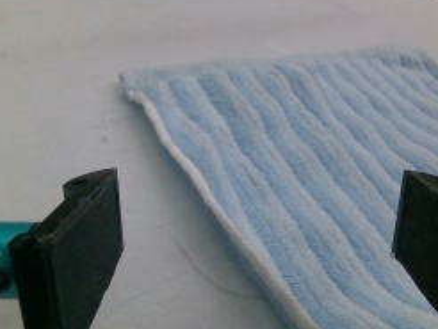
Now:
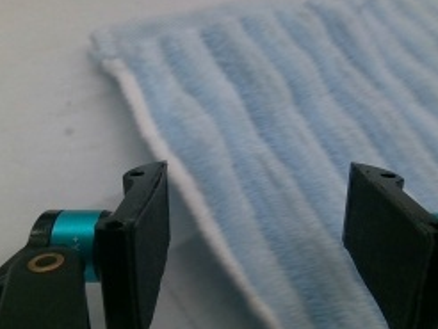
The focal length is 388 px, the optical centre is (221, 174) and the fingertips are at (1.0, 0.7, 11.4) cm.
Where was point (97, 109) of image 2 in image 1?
[123, 126]
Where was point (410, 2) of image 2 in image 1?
[349, 71]
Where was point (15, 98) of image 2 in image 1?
[63, 114]
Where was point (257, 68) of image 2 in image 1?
[240, 106]
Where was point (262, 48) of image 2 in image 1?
[243, 93]
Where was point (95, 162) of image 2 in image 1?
[123, 161]
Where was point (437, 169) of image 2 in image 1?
[366, 182]
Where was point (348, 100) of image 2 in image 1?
[304, 133]
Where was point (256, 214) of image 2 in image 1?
[240, 201]
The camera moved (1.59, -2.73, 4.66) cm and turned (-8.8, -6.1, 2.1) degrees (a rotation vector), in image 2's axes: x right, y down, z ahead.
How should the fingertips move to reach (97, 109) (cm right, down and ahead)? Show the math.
In image 1: (123, 126)
Lens distortion: small
Without the rotation = (123, 126) rotated by (8.8, 6.1, -2.1) degrees = (161, 68)
Disparity in x = 161 - 97 = 64 px
Pixels from centre = 161 - 221 = -60 px
Depth = (focal length × move right - pixels from centre × move ahead) / disparity = (388 × 1.59 - (-60) × 4.66) / 64 = (616.92 - (-279.6)) / 64 = 896.52 / 64 = 14.0 cm
Right of the camera = (x - centre x) × depth / focal length = (97 - 221) × 14.0 / 388 = -4.5 cm
Down from the camera = (y - centre y) × depth / focal length = (109 - 174) × 14.0 / 388 = -2.3 cm
From the fingertips = (right, down, depth) - fingertips = (-4.5, -2.3, 14.0) - (1.0, 0.7, 11.4) = (-5.5, -3.0, 2.6) cm
Would the fingertips close on that exact spot? no
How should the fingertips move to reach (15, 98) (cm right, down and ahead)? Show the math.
In image 1: (63, 114)
Lens distortion: small
Without the rotation = (63, 114) rotated by (8.8, 6.1, -2.1) degrees = (102, 60)
Disparity in x = 102 - 15 = 87 px
Pixels from centre = 102 - 221 = -119 px
Depth = (focal length × move right - pixels from centre × move ahead) / disparity = (388 × 1.59 - (-119) × 4.66) / 87 = (616.92 - (-554.54)) / 87 = 1171.46 / 87 = 13.5 cm
Right of the camera = (x - centre x) × depth / focal length = (15 - 221) × 13.5 / 388 = -7.2 cm
Down from the camera = (y - centre y) × depth / focal length = (98 - 174) × 13.5 / 388 = -2.6 cm
From the fingertips = (right, down, depth) - fingertips = (-7.2, -2.6, 13.5) - (1.0, 0.7, 11.4) = (-8.2, -3.3, 2.1) cm
Would the fingertips close on that exact spot? no
